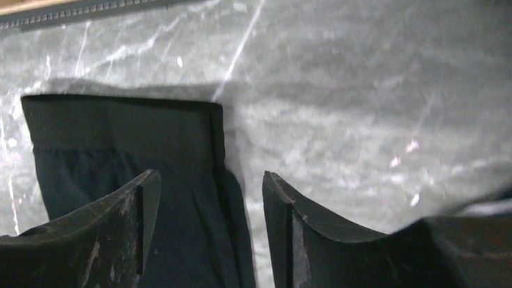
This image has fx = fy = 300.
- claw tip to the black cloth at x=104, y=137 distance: 13 cm.
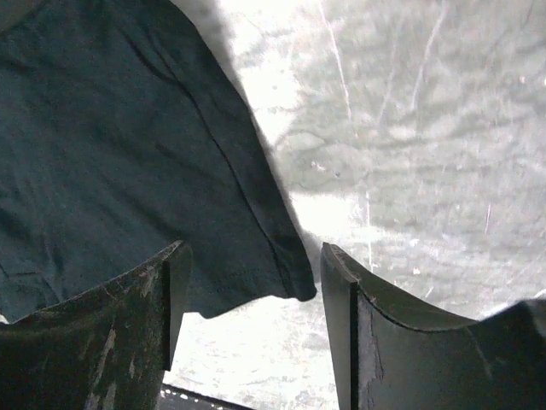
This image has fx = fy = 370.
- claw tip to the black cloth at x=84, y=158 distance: 11 cm.
